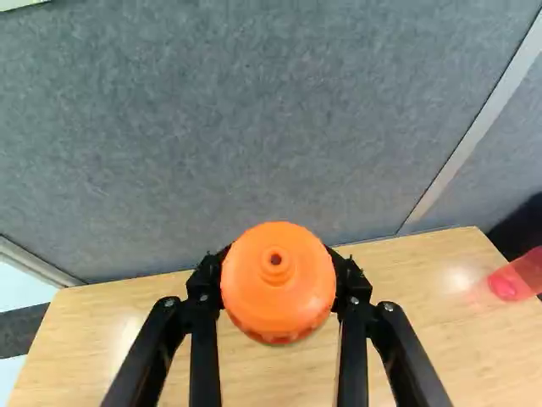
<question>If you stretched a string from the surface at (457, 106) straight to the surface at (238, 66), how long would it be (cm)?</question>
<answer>31.8 centimeters.</answer>
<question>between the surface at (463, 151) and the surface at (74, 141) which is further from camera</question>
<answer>The surface at (463, 151).</answer>
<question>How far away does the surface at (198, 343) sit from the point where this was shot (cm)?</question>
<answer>9.6 centimeters.</answer>
